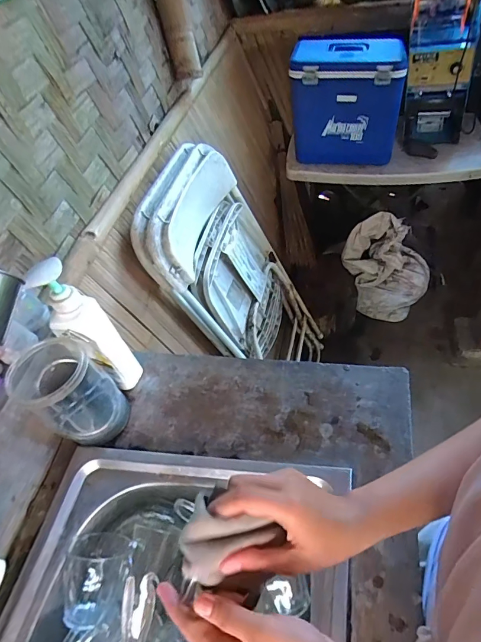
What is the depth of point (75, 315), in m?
0.536
